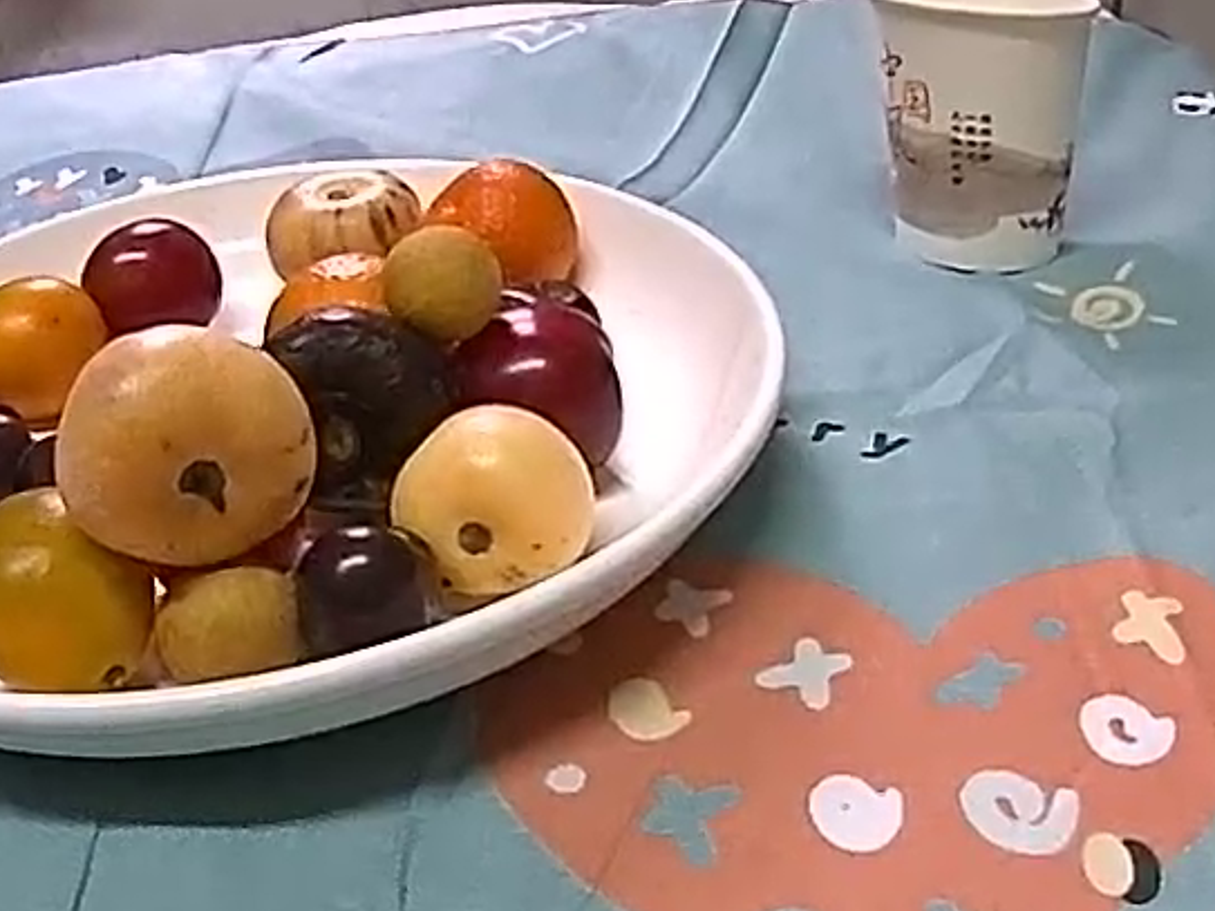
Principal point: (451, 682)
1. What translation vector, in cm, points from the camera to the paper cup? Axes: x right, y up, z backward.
(15.3, 14.9, -35.5)
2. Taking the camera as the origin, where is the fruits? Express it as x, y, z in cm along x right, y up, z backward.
(-3.9, 3.5, -23.2)
